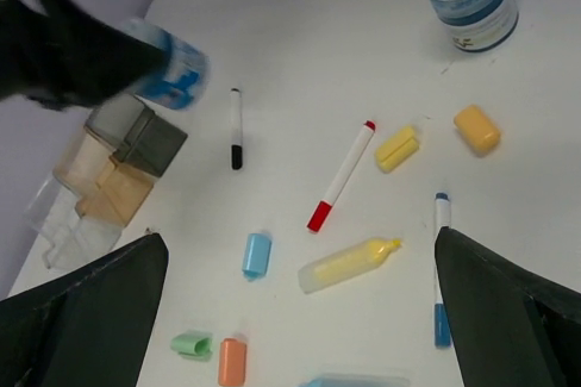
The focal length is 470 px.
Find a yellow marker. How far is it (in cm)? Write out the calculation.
Location: (403, 145)
Edge pixels: (377, 165), (417, 133)
Span in the image = sqrt((417 - 377)^2 + (165 - 133)^2) = 51 px
True span: about 4.6 cm
Distance from the camera = focal length * true span / span in the image = 470 * 4.6 / 51 = 42.4 cm
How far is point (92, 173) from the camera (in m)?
0.679
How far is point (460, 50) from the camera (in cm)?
44.9
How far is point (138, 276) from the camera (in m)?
0.126
